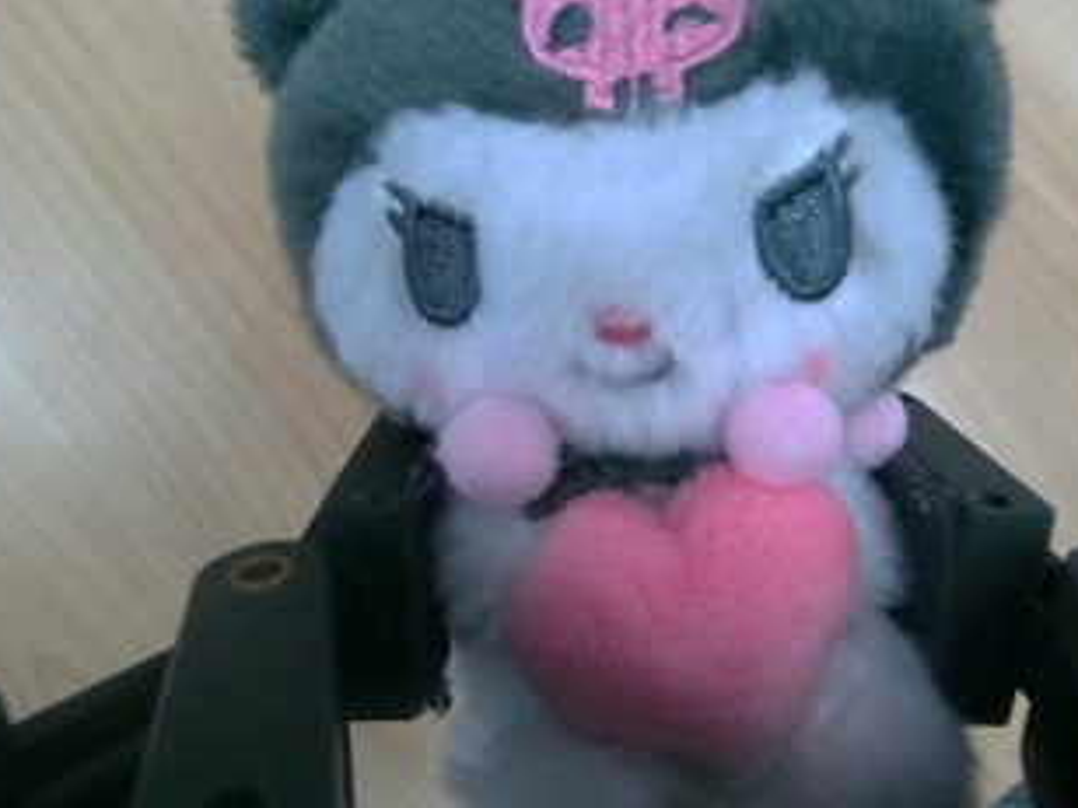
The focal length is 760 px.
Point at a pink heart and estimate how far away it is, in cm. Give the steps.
Pixel: (680, 606)
Endpoints: (520, 576), (835, 639)
Size in pixels = sqrt((835 - 520)^2 + (639 - 576)^2) = 321 px
Physical size: about 2.9 cm
Depth = focal length * physical size / size in pixels = 760 * 2.9 / 321 = 6.9 cm
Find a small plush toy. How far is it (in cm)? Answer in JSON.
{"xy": [638, 173], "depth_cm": 6.4}
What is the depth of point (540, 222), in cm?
6.5
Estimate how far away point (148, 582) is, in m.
0.243
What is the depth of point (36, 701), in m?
0.243
